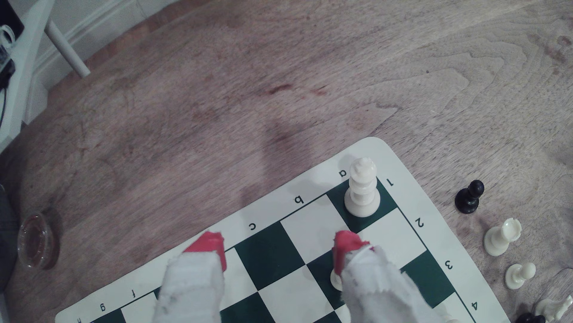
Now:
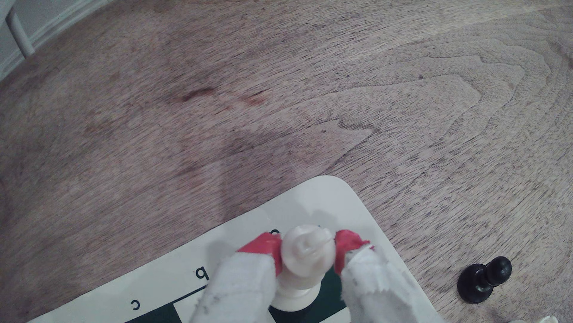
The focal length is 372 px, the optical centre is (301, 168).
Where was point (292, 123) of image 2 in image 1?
[346, 106]
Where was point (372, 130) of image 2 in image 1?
[397, 108]
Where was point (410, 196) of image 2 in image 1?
[422, 148]
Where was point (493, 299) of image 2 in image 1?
[480, 212]
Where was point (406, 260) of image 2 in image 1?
[421, 185]
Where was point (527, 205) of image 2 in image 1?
[502, 153]
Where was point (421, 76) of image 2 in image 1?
[427, 71]
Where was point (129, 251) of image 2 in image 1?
[245, 192]
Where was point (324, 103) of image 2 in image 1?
[366, 92]
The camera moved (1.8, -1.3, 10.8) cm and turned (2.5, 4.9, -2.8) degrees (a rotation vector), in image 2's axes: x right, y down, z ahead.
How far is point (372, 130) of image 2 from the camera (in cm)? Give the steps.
Same point in image 1: (397, 108)
Lens distortion: small
Corrected for the turn = (397, 108) rotated by (-2.5, -4.9, 2.8) degrees = (366, 129)
Shift in x = 366 - 372 = -6 px, too small to triangulate
Depth ≈ 18.6 cm
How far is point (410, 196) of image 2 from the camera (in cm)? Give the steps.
Same point in image 1: (422, 148)
Lens distortion: too large to triangulate
Depth ≈ 16.7 cm
